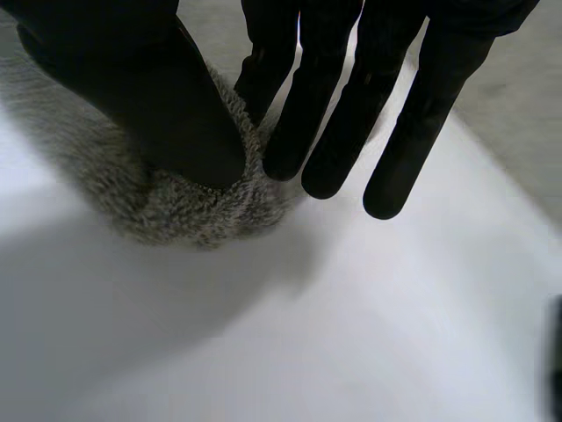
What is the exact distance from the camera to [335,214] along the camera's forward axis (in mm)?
222

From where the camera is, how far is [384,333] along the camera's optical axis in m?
0.185

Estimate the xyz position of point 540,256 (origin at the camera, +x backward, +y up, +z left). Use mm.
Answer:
(-425, -60, -326)

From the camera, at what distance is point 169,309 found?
12.7 cm

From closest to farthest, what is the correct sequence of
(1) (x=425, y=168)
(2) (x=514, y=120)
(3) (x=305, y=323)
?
(3) (x=305, y=323) → (1) (x=425, y=168) → (2) (x=514, y=120)

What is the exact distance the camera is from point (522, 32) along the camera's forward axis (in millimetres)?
537

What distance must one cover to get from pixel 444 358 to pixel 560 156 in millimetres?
524

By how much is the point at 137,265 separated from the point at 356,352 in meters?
0.109

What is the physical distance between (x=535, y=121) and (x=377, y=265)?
1.718 feet

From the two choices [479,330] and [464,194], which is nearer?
[479,330]

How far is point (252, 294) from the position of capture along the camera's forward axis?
152 mm

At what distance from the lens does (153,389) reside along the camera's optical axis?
109 millimetres

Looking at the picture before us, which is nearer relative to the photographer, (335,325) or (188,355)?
(188,355)

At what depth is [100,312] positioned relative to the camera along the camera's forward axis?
113 millimetres

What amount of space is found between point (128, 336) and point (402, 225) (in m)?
0.209

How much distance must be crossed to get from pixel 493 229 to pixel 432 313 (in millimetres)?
213

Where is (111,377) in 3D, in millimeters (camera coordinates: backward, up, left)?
(-106, -52, 52)

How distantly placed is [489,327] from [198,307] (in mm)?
225

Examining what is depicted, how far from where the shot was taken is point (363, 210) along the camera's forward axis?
0.243m

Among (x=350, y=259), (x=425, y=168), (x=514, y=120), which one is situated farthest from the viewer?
(x=514, y=120)

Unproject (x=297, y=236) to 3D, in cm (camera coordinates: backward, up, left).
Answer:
(-18.9, -1.5, -1.0)

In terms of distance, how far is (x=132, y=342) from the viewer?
0.371ft

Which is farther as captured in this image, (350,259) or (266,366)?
(350,259)
